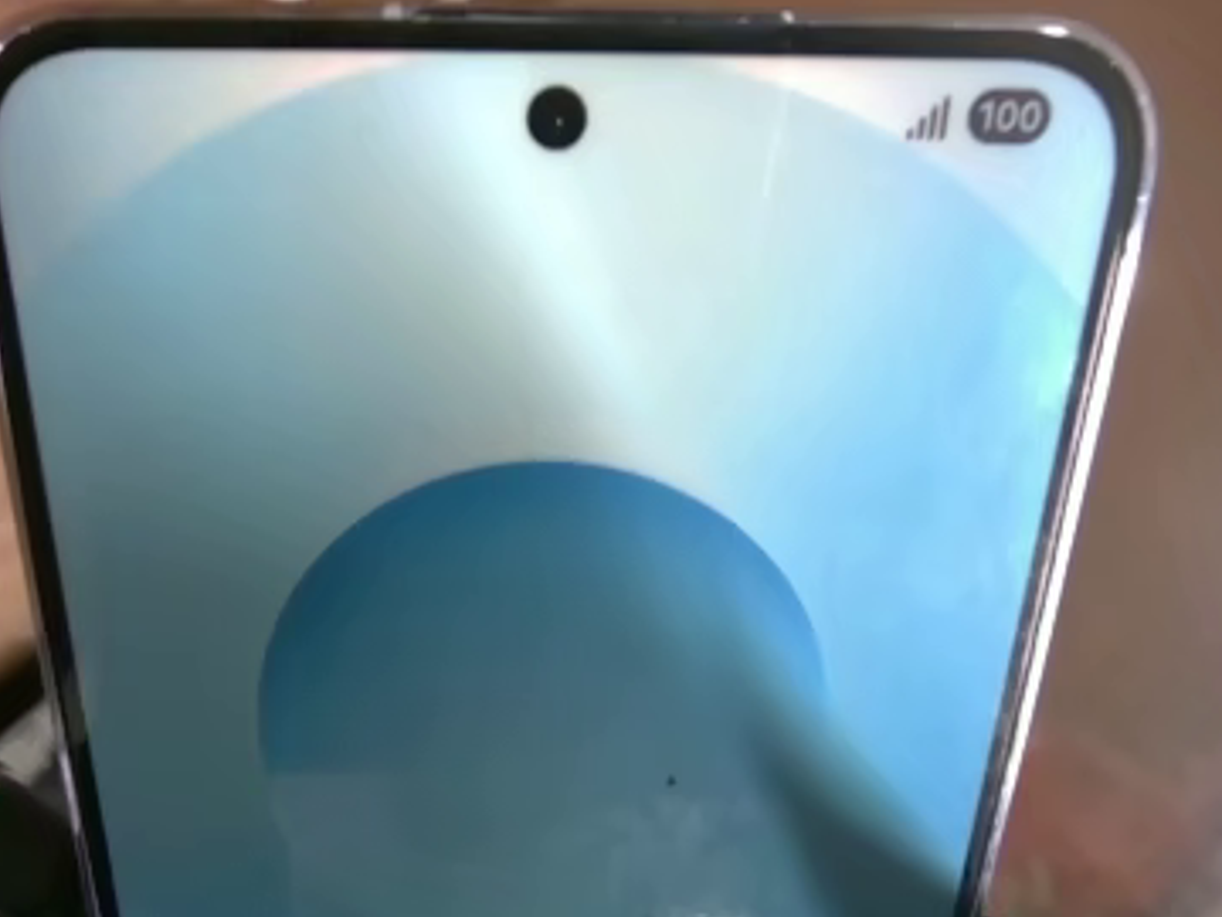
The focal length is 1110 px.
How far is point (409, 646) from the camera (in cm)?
7.8
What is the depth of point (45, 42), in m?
0.06
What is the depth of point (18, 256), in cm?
6.7
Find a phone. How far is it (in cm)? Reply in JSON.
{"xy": [554, 334], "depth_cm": 6.9}
